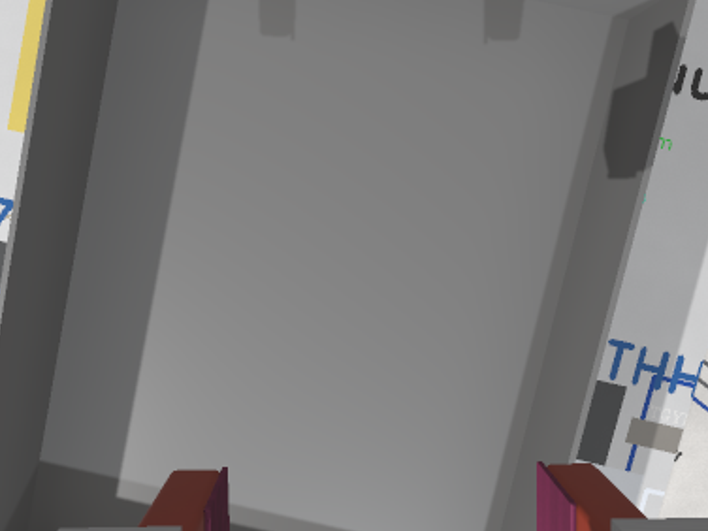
What's the spatial distance between the surface at (482, 434) and the bin at (311, 225)? 4.8in
How far is it from the surface at (36, 315) over to the surface at (370, 481)? 6.4in
How far is the surface at (548, 317) from me, looking through this camera? 11.9in
